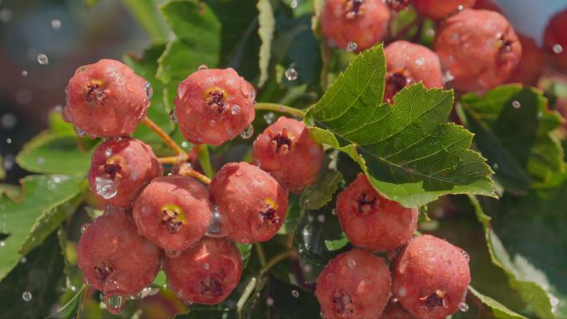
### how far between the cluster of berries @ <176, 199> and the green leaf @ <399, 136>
Around 3.8 cm.

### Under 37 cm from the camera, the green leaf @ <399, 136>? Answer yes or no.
Yes.

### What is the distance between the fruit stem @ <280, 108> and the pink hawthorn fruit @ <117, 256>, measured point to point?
Around 4.2 cm.

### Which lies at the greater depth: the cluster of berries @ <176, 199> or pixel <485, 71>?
Pixel <485, 71>.

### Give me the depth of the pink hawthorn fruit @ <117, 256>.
Around 18.7 cm.

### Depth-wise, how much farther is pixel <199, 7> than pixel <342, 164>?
Around 3.2 cm.

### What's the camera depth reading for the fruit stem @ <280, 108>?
Around 21.0 cm.

